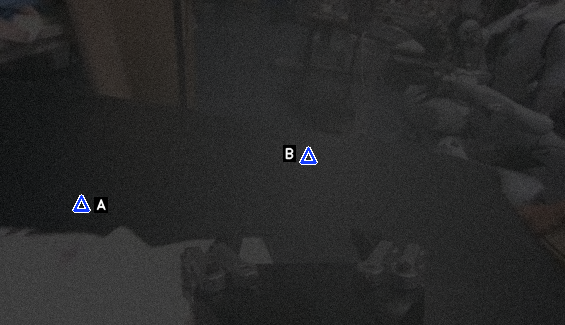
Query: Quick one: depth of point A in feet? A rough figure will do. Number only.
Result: 1
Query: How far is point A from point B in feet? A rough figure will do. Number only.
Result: 1
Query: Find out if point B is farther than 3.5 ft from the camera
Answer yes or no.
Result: no
